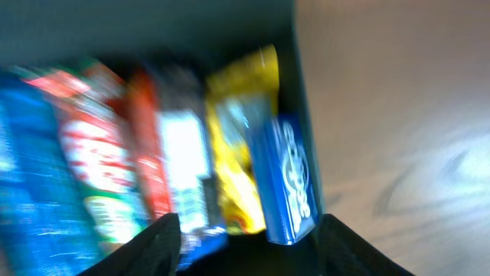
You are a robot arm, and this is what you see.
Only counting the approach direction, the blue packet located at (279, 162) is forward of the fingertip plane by 6.2 centimeters.
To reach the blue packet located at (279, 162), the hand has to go right.
